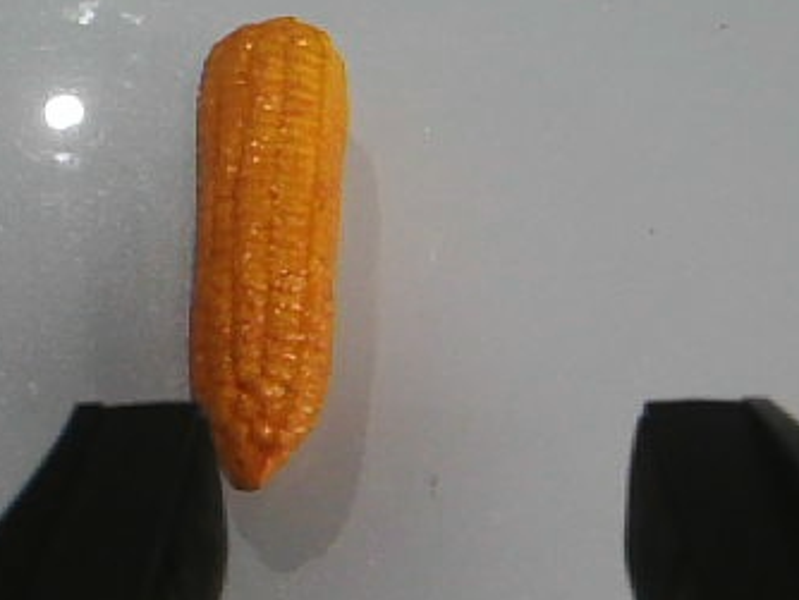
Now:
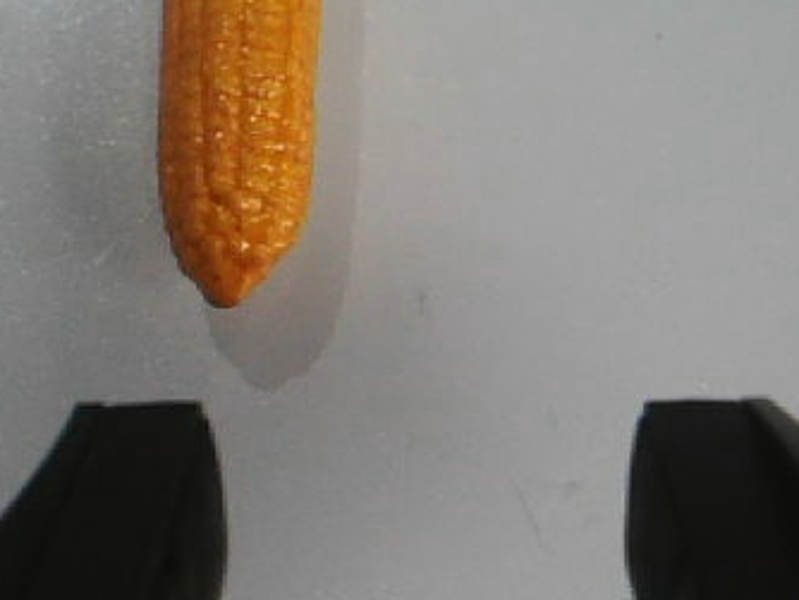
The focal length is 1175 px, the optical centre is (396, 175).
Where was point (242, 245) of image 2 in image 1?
[265, 430]
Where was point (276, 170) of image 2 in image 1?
[298, 359]
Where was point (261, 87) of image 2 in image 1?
[286, 282]
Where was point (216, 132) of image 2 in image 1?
[243, 324]
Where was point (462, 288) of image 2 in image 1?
[472, 472]
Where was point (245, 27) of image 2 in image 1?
[271, 227]
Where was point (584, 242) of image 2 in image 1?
[586, 428]
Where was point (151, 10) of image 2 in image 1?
[183, 209]
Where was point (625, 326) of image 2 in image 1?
hidden
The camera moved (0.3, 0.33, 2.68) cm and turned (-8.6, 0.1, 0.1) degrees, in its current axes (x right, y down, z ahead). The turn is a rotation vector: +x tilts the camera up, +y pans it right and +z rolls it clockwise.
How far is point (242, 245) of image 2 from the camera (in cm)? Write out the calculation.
Match in image 1: (265, 430)
Lens distortion: small
With the camera's turn undone = (265, 430) rotated by (8.6, -0.1, -0.1) degrees = (266, 250)
Disparity in x = 266 - 242 = 24 px
Pixels from centre = 266 - 396 = -130 px
Depth = (focal length * move right - pixels from centre * move ahead) / disparity = (1175 * 0.3 - (-130) * 2.68) / 24 = (352.5 - (-348.4)) / 24 = 700.9 / 24 = 29.2 cm
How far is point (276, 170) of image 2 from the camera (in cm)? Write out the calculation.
Match in image 1: (298, 359)
Lens distortion: small
With the camera's turn undone = (298, 359) rotated by (8.6, -0.1, -0.1) degrees = (297, 181)
Disparity in x = 297 - 276 = 21 px
Pixels from centre = 297 - 396 = -99 px
Depth = (focal length * move right - pixels from centre * move ahead) / disparity = (1175 * 0.3 - (-99) * 2.68) / 21 = (352.5 - (-265.32)) / 21 = 617.82 / 21 = 29.4 cm
